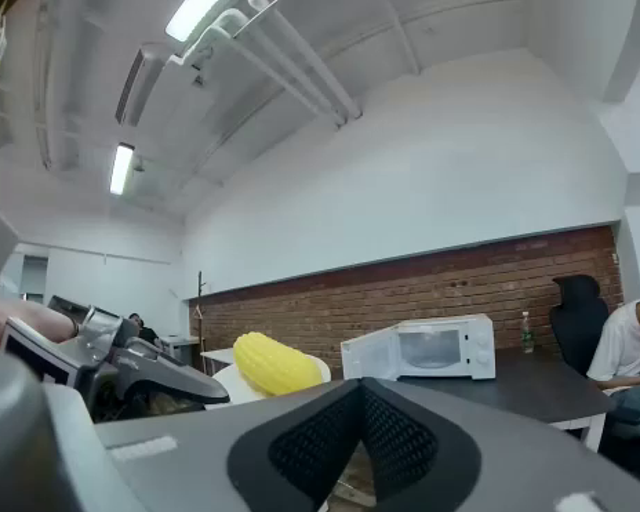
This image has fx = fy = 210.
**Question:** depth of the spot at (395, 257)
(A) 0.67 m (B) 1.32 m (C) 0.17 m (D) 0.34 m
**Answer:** (B) 1.32 m

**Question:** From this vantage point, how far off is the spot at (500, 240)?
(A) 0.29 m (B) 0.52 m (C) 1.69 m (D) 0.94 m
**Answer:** (D) 0.94 m

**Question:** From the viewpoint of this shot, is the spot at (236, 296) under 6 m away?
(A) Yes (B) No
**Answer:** (A) Yes

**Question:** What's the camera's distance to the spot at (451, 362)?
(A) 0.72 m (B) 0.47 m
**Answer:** (A) 0.72 m

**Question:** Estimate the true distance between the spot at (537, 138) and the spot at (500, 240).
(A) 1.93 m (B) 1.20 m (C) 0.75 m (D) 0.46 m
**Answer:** (C) 0.75 m

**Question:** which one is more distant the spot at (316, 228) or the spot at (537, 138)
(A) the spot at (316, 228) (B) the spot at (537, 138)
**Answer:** (A) the spot at (316, 228)

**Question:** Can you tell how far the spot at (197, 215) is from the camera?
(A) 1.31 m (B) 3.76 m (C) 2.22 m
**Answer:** (B) 3.76 m

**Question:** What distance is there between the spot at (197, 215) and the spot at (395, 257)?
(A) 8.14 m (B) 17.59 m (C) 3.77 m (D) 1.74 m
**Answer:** (C) 3.77 m

